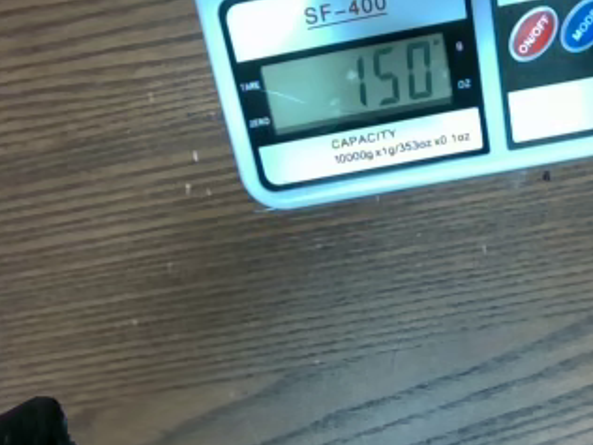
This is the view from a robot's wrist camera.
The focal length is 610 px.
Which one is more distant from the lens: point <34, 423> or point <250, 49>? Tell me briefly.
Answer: Comparing point <34, 423> with point <250, 49>, the object at greater depth is point <250, 49>.
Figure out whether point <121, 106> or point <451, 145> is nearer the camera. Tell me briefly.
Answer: Checking point <451, 145> against point <121, 106>, the one with less depth is point <451, 145>.
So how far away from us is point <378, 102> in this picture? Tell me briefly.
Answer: Relative to the camera, point <378, 102> sits at a depth of 17.3 centimetres.
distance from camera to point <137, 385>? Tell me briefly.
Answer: Along the camera's viewing axis, point <137, 385> is 22.3 centimetres out.
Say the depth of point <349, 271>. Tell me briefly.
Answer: The range from the camera to point <349, 271> is 20.4 centimetres.
